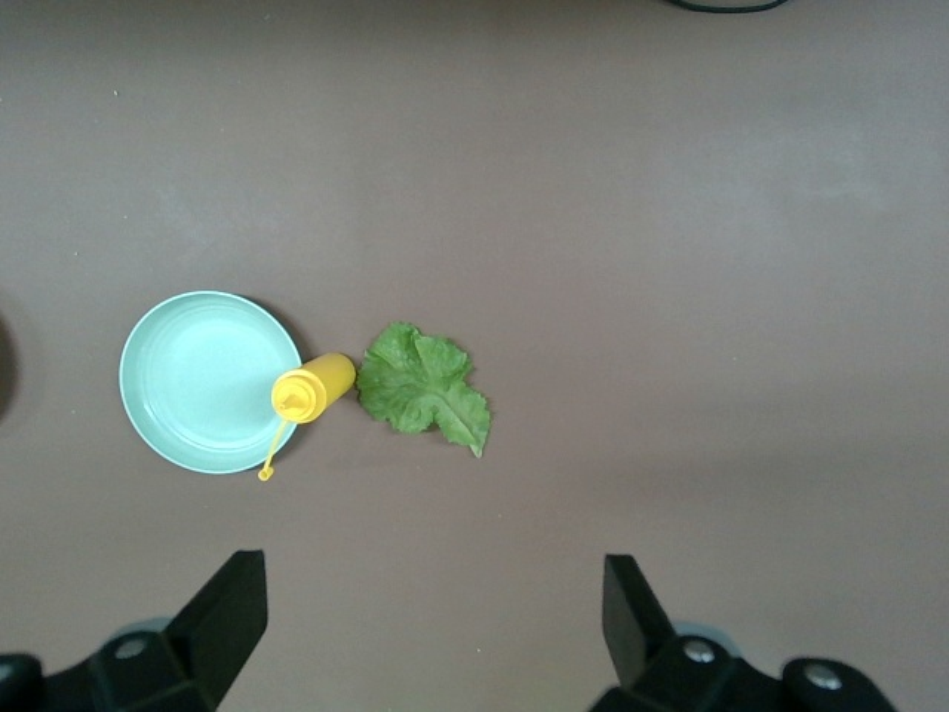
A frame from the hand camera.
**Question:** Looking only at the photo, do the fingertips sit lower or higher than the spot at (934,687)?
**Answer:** In the photo, the fingertips appear higher than the spot at (934,687).

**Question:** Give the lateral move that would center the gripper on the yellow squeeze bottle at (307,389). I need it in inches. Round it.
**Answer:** 5 in to the left to line up with the yellow squeeze bottle at (307,389).

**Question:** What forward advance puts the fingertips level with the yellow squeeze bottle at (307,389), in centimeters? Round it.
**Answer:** Approximately 32 cm.

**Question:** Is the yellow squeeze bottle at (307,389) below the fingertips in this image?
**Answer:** No.

